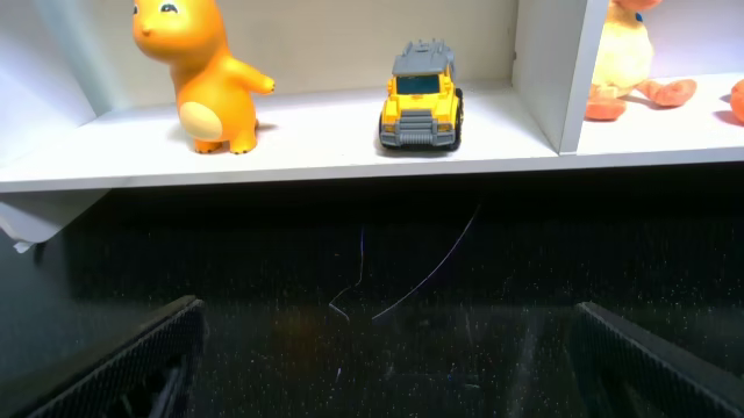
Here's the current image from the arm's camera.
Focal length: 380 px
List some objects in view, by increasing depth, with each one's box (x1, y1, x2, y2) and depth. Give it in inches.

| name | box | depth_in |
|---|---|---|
| yellow toy truck | [379, 41, 463, 151] | 11.4 |
| yellow plush duck | [586, 0, 696, 121] | 11.9 |
| orange dinosaur figurine | [133, 0, 274, 154] | 12.6 |

